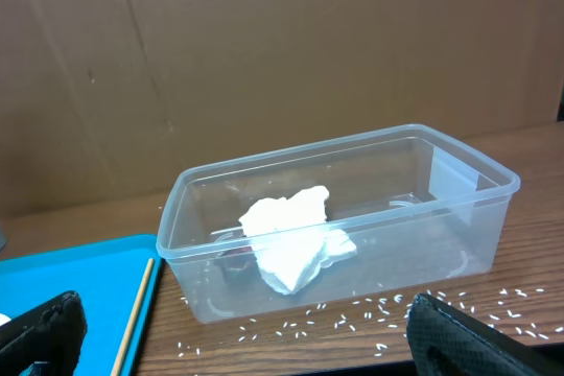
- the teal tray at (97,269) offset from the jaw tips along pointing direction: 29 cm
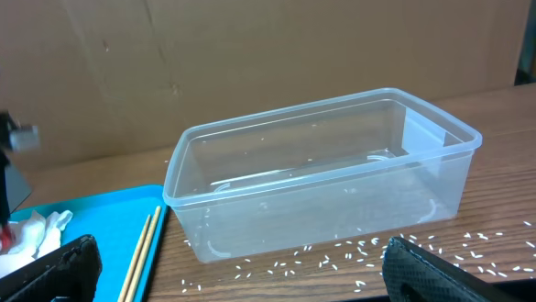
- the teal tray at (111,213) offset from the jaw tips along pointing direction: 30 cm
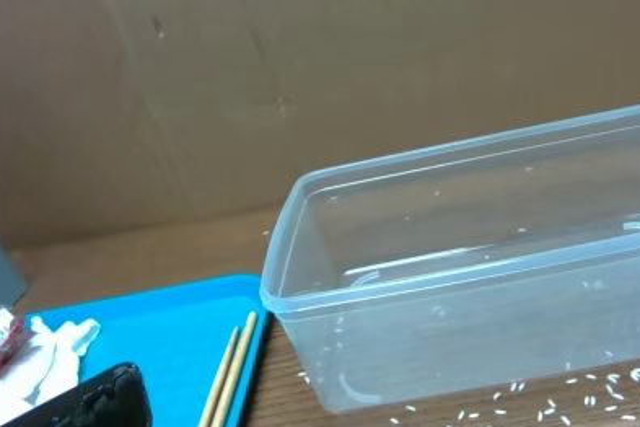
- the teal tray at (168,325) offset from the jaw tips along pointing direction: 30 cm
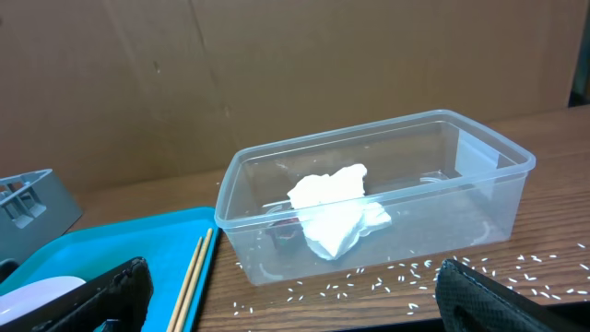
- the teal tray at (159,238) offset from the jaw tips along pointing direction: 30 cm
